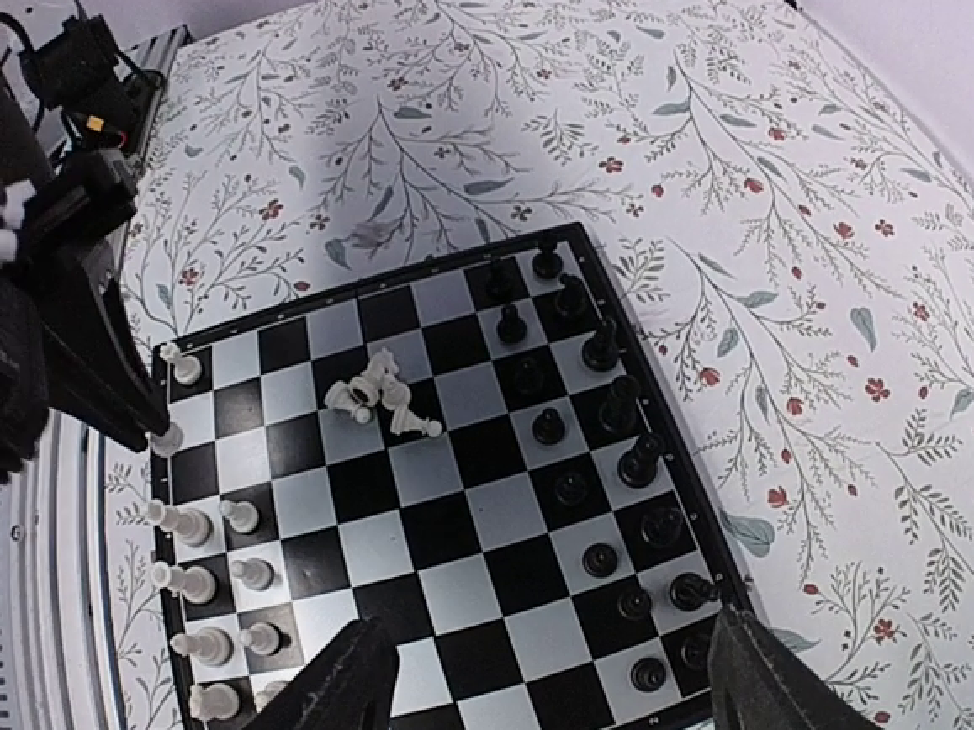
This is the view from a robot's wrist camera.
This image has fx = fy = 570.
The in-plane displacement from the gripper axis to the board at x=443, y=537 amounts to 46 mm to the left and 98 mm down.
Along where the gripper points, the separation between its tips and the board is 131 mm.
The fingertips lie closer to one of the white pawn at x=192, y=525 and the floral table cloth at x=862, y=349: the white pawn.
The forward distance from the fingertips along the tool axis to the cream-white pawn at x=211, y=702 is 47 mm.
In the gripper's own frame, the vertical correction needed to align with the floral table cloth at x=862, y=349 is 47 mm down.
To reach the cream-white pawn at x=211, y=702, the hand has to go left.
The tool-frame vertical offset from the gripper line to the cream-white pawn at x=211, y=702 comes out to 136 mm down.
